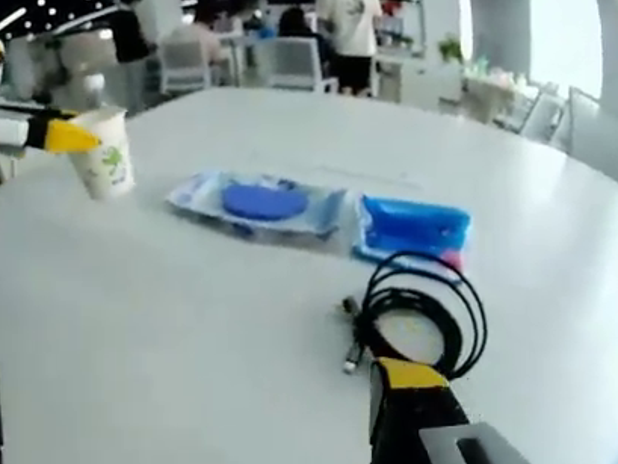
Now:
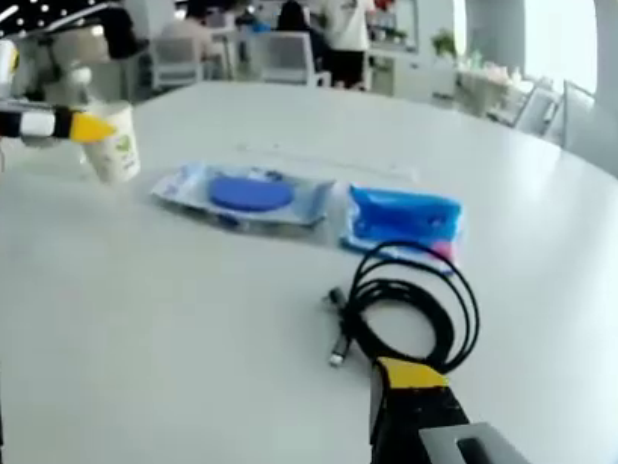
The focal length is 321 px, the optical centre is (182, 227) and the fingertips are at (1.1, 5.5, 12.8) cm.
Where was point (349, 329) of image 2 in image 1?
[361, 337]
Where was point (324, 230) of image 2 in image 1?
[337, 240]
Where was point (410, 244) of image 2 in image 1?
[420, 253]
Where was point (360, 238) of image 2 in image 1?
[371, 247]
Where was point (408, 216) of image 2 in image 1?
[419, 226]
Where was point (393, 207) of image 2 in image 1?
[404, 217]
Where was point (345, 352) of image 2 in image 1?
[358, 360]
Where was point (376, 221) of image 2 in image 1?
[388, 230]
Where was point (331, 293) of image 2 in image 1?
[344, 302]
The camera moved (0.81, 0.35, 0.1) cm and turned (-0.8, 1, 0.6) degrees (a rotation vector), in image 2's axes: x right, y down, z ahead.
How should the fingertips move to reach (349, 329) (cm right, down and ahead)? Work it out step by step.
Match in image 1: (361, 337)
Lens distortion: too large to triangulate
Depth ≈ 19.7 cm
Right of the camera ≈ 11.7 cm
Down from the camera ≈ 7.3 cm
Offset = (right, down, depth) - fingertips = (11.7, 7.3, 19.7) - (1.1, 5.5, 12.8) = (10.6, 1.8, 6.9) cm
Is that point where the fingertips would close? no
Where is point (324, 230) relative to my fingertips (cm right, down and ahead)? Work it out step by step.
Match in image 1: (337, 240)
Lens distortion: too large to triangulate
Depth ≈ 31.3 cm
Right of the camera ≈ 14.8 cm
Down from the camera ≈ 0.3 cm
Offset = (right, down, depth) - fingertips = (14.8, 0.3, 31.3) - (1.1, 5.5, 12.8) = (13.7, -5.2, 18.5) cm
Is that point where the fingertips would close? no
